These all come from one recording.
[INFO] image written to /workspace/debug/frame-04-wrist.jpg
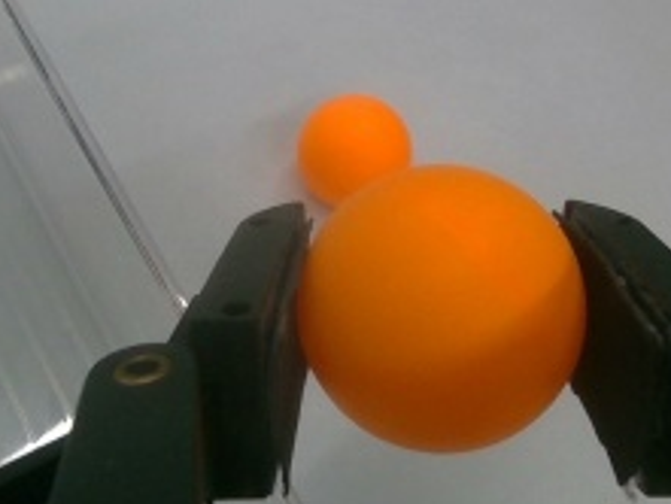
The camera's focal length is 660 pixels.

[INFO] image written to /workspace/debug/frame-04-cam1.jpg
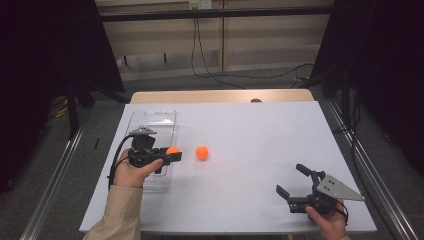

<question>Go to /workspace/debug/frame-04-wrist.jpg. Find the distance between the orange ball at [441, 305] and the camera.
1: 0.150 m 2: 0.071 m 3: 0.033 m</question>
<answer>2</answer>
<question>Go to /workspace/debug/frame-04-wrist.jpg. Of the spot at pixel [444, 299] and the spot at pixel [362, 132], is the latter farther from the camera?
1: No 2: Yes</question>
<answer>2</answer>
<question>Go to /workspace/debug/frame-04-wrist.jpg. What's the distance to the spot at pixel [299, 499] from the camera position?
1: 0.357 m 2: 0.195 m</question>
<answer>2</answer>
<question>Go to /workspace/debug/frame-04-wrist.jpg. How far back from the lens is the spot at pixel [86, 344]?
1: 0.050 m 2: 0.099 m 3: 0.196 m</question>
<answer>3</answer>
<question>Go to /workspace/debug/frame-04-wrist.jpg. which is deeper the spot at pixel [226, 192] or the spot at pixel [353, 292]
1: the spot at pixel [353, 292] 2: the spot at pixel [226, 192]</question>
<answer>2</answer>
